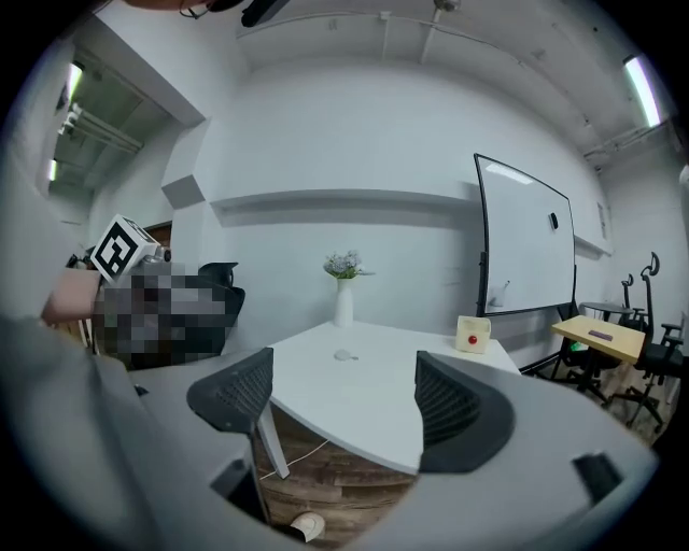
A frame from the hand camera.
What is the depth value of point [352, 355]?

About 50 cm.

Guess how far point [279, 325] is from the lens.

It's about 103 cm away.

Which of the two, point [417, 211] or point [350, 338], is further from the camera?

It's point [417, 211].

